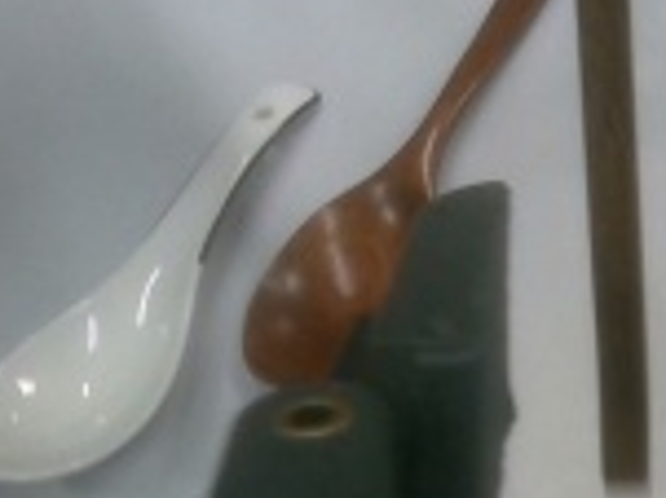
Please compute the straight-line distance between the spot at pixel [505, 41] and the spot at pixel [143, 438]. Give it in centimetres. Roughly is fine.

about 15 cm

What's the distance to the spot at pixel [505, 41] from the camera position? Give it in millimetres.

about 284 mm

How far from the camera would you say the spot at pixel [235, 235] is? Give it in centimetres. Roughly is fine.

about 27 cm

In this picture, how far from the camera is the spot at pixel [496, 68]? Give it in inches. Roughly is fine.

about 11 in

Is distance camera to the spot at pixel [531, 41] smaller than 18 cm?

no

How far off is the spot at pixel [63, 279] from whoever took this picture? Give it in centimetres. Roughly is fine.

about 28 cm

